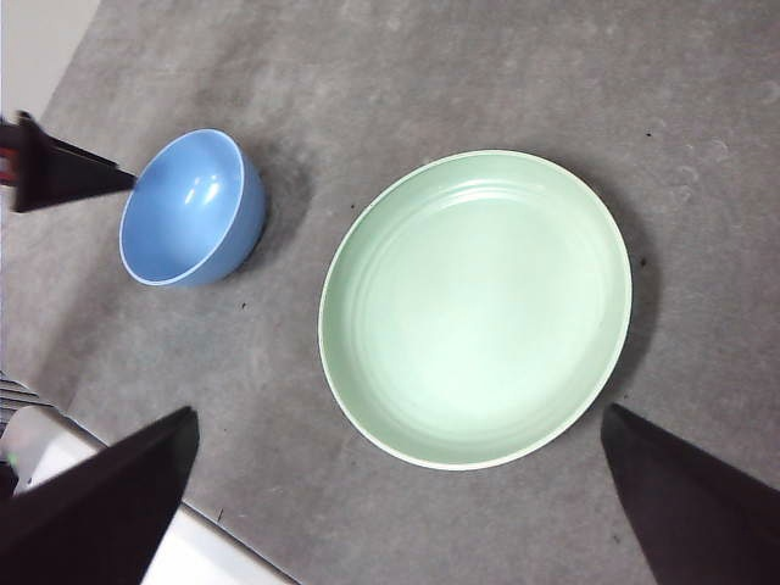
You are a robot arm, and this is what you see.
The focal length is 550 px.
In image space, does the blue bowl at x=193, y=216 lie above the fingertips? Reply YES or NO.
YES.
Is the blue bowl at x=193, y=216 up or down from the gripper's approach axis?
For pointing at the blue bowl at x=193, y=216, the required vertical shift in the gripper's frame is down.
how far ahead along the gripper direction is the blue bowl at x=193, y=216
Depth-wise, along the approach, the blue bowl at x=193, y=216 lies in front of the fingers by 38.5 cm.
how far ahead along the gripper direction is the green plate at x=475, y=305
Depth-wise, along the approach, the green plate at x=475, y=305 lies in front of the fingers by 21.7 cm.
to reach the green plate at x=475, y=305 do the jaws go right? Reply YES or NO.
YES
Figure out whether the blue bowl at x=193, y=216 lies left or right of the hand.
The lateral correction needed for the blue bowl at x=193, y=216 is to the left.
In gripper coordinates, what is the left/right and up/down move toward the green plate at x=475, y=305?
The alignment correction needed for the green plate at x=475, y=305 in the gripper's frame is 4.8 cm to the right and 6.2 cm down.
